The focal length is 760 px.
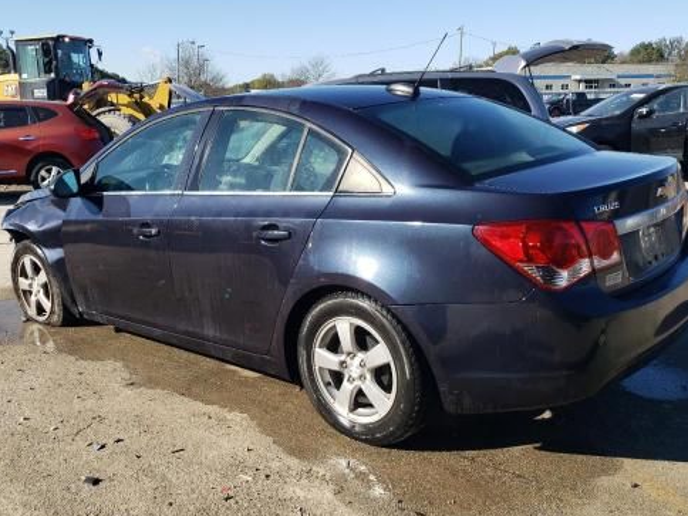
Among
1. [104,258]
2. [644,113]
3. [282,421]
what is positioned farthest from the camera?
[644,113]

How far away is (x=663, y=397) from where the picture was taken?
4.04m

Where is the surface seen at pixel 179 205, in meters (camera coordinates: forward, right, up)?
(4.21, -0.91, 0.29)

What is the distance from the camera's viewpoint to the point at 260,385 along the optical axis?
171 inches

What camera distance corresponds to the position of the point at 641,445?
3.50m

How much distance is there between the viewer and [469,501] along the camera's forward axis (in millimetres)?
3047

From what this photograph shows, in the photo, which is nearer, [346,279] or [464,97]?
[346,279]

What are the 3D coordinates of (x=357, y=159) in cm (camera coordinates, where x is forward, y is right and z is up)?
(353, 6, 45)

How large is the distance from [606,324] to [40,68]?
20.6 meters

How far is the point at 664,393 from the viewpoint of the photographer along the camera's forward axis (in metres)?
4.09

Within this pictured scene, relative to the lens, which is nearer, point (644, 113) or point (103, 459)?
point (103, 459)

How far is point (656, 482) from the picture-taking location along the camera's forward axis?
3172 millimetres

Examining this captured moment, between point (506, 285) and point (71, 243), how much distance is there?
3.14m

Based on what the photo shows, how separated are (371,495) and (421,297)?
0.83m

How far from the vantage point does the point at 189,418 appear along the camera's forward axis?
3904 mm

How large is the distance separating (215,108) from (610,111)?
1120 cm

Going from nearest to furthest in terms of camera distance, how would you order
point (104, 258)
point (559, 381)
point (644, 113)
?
point (559, 381) < point (104, 258) < point (644, 113)

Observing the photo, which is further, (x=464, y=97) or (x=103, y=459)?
(x=464, y=97)

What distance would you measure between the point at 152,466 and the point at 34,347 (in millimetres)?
2176

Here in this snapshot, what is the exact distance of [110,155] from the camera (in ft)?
16.2

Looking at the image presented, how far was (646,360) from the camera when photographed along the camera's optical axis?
3.35m

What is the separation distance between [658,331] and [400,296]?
114cm

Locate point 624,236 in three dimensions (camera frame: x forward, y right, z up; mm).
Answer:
(3230, 1166, 88)
